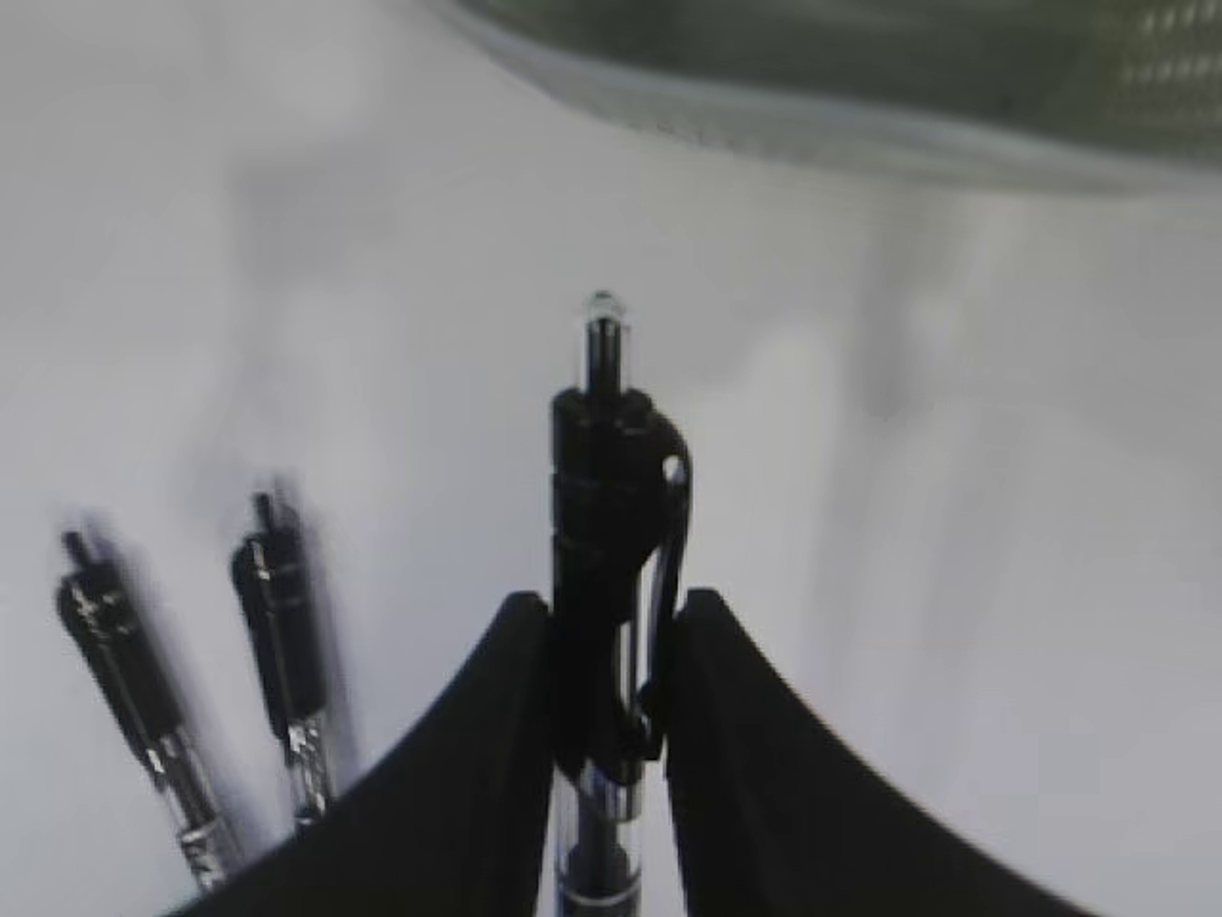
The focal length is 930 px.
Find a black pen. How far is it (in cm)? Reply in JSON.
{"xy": [621, 482], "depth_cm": 9.9}
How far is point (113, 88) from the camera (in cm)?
22.0
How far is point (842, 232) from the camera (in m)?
0.213
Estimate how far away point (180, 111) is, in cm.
22.0
